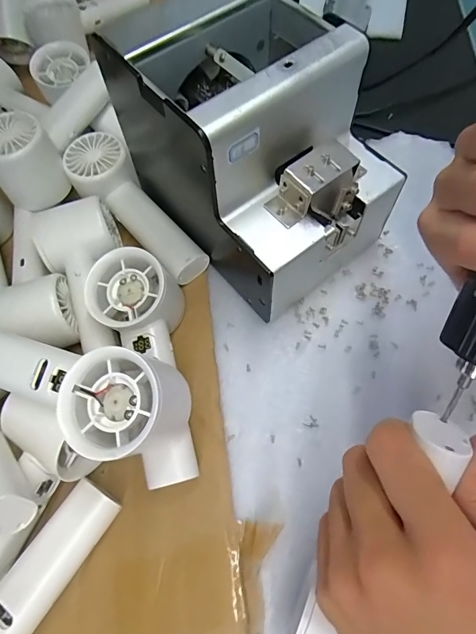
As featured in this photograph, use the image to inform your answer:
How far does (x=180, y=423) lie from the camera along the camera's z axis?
24.4 cm

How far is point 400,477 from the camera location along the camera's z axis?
0.153 meters

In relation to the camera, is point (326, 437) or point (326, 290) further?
point (326, 290)

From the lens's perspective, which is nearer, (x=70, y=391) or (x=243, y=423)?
(x=70, y=391)

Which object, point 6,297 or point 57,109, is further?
point 57,109

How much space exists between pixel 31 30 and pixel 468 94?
47.4 cm

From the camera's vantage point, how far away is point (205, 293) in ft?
1.079

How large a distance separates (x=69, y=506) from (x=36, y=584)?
4.2cm

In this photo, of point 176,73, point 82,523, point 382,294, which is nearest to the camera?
point 82,523

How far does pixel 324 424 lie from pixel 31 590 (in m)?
0.203

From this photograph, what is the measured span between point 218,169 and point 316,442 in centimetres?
19.6

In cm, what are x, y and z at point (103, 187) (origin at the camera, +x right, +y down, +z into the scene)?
(-11.4, -11.0, 33.5)

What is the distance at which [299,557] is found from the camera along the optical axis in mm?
247

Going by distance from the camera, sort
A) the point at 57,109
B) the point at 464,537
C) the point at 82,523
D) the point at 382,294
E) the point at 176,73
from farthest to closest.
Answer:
the point at 57,109 > the point at 382,294 > the point at 176,73 > the point at 82,523 > the point at 464,537

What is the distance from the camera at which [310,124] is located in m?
0.267

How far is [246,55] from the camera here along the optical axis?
0.287 m

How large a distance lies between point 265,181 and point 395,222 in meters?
0.141

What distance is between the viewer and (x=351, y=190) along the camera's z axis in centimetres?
26.1

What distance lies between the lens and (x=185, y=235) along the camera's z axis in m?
0.328

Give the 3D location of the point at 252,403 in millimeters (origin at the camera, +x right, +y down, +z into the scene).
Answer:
(11, 63, 289)

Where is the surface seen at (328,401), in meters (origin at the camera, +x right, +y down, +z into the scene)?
(0.065, 0.060, 0.284)

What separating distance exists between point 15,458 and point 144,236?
0.184 m

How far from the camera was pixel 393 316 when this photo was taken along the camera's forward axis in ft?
1.015
